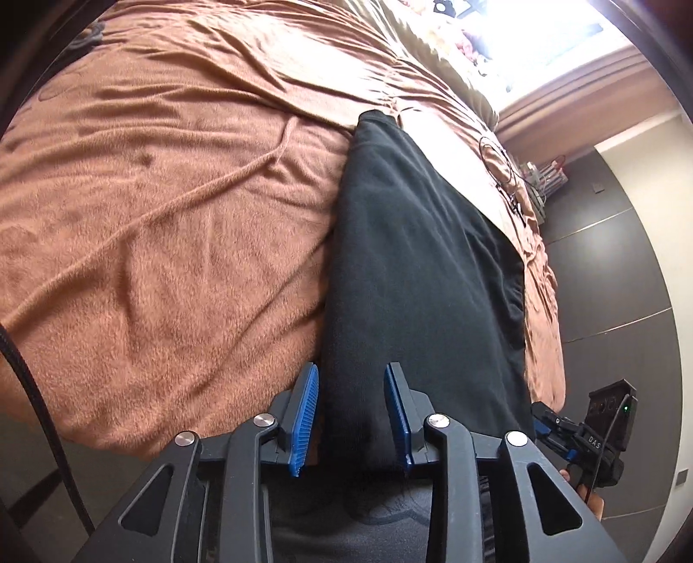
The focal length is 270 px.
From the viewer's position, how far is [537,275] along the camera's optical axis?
612mm

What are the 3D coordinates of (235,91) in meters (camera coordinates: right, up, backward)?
(-0.100, 0.185, -0.167)

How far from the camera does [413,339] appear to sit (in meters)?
0.163

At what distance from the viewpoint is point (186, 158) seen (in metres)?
0.133

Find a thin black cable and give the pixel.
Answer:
[503, 169]

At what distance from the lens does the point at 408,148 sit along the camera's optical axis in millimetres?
260

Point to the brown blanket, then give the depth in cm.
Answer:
(173, 217), 11.9 cm

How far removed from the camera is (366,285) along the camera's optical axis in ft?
0.518

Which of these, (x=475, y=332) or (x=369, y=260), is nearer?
(x=369, y=260)

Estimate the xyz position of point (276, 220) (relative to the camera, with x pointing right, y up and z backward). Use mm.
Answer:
(-47, 51, -164)

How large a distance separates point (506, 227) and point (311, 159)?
0.538 metres

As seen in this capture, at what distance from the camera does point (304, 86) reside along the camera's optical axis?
0.817 feet

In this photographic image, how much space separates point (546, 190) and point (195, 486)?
212.2cm

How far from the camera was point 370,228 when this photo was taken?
179mm

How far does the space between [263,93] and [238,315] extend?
0.215m

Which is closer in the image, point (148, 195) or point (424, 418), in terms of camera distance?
point (424, 418)

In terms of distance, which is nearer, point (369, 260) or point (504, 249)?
point (369, 260)

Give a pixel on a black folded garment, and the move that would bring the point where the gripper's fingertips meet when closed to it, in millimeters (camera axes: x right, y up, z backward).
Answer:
[412, 269], offset (46, 56, -53)

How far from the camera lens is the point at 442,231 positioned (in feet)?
0.754

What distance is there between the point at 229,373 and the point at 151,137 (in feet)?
0.543
